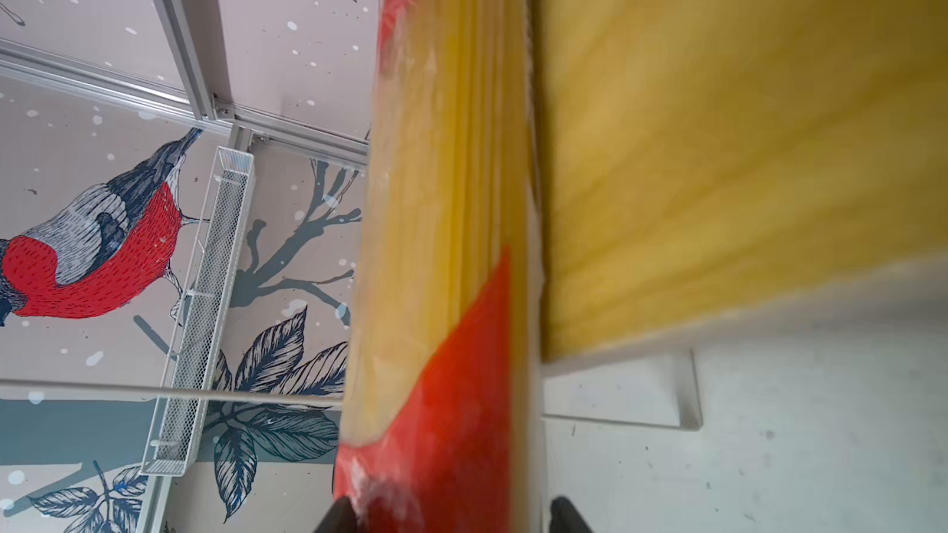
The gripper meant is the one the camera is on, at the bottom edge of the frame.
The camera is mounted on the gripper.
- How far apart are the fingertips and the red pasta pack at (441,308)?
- Around 53 mm, I'd say.
